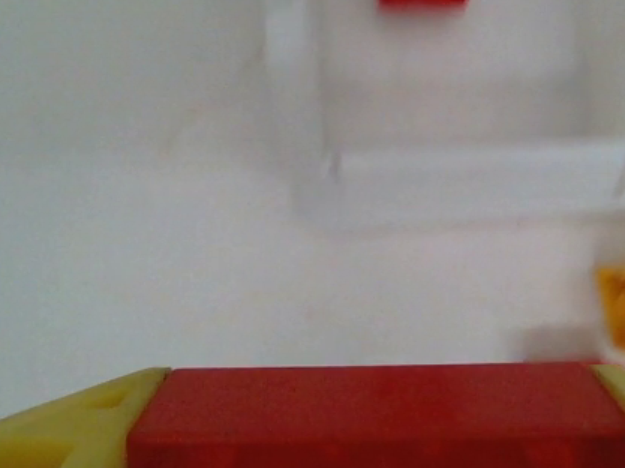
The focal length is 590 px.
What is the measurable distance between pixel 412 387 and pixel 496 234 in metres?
0.147

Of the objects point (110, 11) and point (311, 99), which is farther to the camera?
point (110, 11)

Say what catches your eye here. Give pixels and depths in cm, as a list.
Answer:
- red lego (381, 447): 6.9 cm

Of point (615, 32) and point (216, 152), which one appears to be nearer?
point (615, 32)

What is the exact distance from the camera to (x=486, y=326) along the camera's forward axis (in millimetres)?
215

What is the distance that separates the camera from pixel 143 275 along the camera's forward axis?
22.3cm

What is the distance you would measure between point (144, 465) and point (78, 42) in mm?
196

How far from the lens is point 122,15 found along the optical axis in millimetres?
225

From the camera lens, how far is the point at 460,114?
0.214 meters

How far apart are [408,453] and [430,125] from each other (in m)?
0.164

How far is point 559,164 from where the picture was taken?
171 millimetres

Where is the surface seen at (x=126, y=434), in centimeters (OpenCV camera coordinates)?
(-2.2, 2.4, 7.5)

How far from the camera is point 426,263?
0.217 metres

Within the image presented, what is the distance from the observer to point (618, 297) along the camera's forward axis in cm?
20.1

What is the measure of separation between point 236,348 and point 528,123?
13.6 cm

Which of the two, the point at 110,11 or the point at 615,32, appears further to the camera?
the point at 110,11

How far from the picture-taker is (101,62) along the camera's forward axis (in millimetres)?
225

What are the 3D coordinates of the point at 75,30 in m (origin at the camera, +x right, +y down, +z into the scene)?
(-0.089, -0.077, 0.226)
